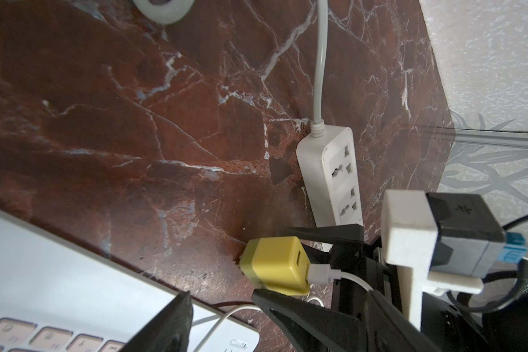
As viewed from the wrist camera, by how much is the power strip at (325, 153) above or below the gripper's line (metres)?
up: 0.029 metres
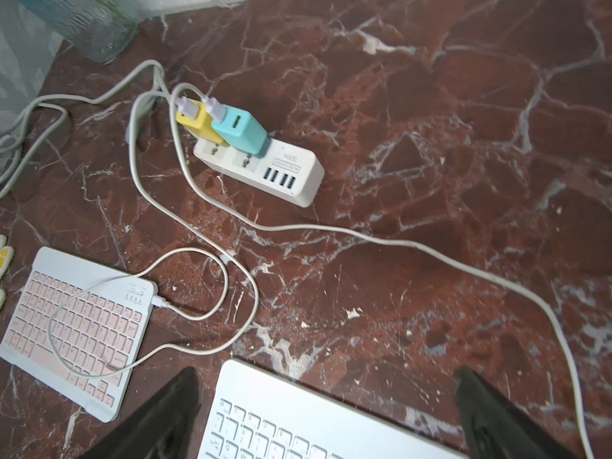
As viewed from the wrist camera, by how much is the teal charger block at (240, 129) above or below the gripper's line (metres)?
up: 0.059 metres
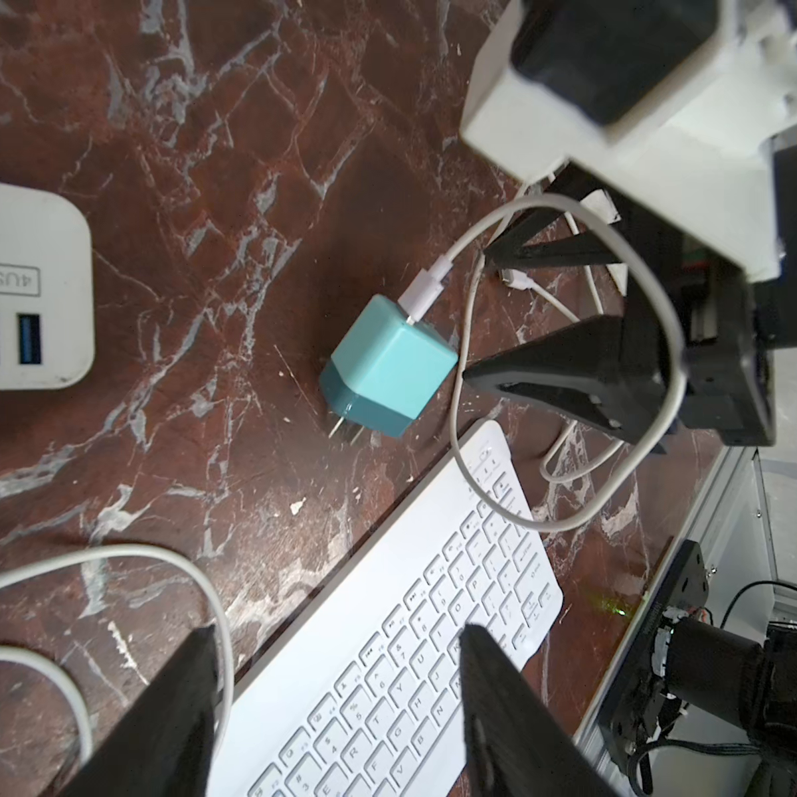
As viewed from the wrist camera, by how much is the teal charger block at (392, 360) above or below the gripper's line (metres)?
up: 0.021 metres
